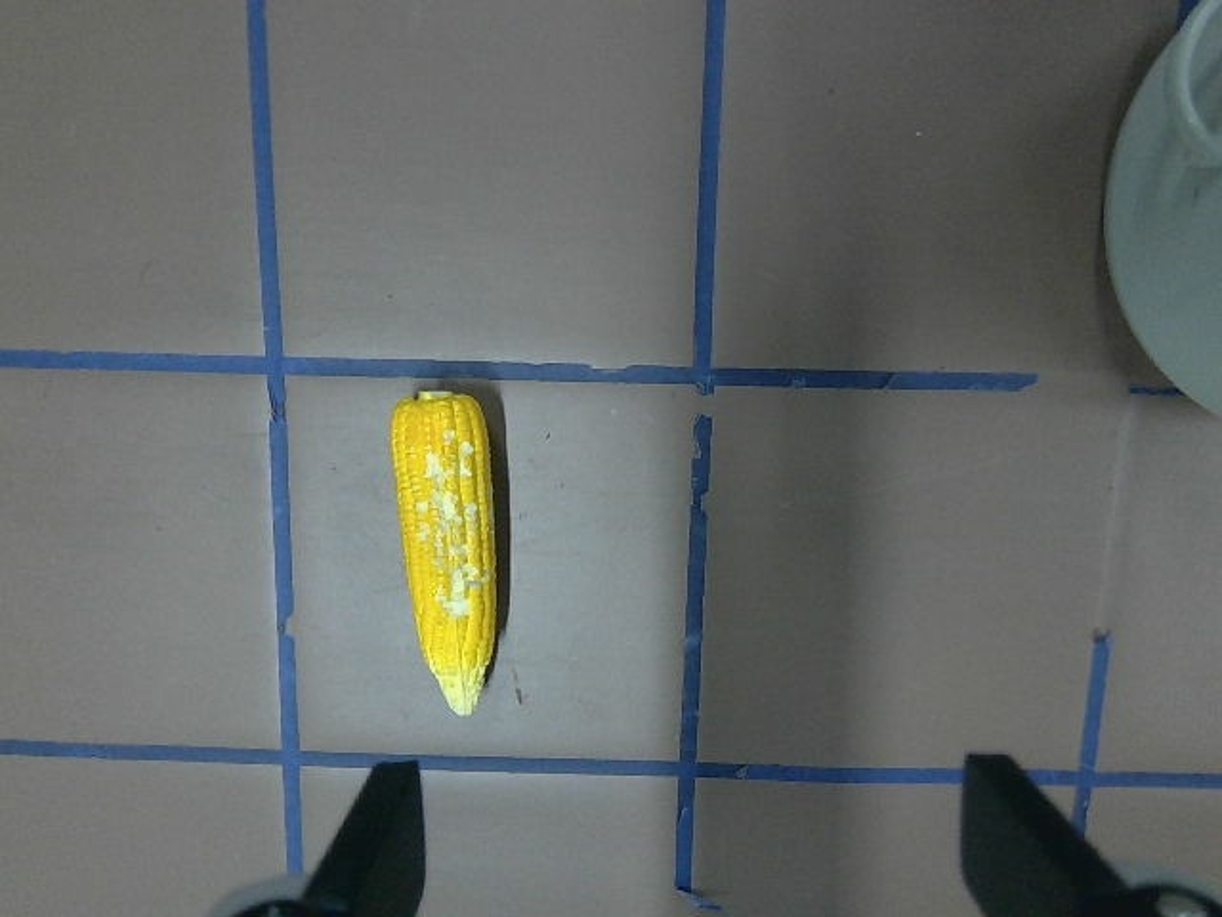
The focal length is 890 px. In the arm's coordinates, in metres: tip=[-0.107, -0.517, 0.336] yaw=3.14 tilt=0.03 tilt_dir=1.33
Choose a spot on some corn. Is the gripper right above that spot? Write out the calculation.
Corn: pixel (440, 434)
Where the gripper would land: (647, 474)
Offset right in the image ≈ -0.106 m
Offset up in the image ≈ 0.031 m
Image right, in the arm's axes = (cos(yaw), sin(yaw)) = (cos(3.14), sin(3.14)) = (-1.000, 0.002)
Image up, in the arm's axes = (-sin(yaw), cos(yaw)) = (-0.002, -1.000)
Move = offset right × image right + offset up × image up = -0.106 × (-1.000, 0.002) + 0.031 × (-0.002, -1.000) = (0.106, -0.031) m
Target = tip + move = (-0.107, -0.517) + (0.106, -0.031) = (-0.001, -0.548) m
Length of the move = √(0.106² + (-0.031)²) = 0.110 m
Lined up (within 0.02 m)? 0.110 ≥ 0.02, so no
